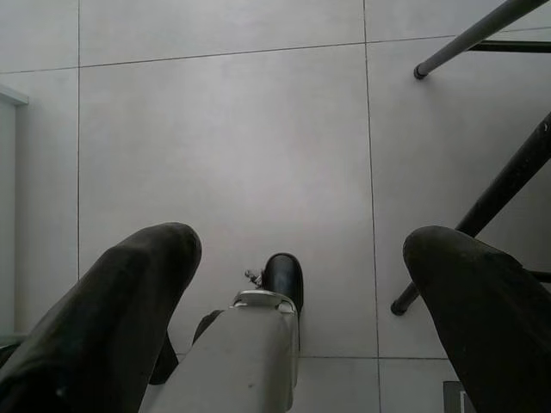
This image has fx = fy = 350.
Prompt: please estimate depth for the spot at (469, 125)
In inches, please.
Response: 24.2

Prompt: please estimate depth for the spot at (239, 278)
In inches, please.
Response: 25.8

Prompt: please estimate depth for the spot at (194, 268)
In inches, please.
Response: 4.1

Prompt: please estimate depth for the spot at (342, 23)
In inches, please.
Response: 25.2

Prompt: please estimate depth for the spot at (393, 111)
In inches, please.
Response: 24.8

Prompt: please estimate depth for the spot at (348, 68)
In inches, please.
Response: 25.2

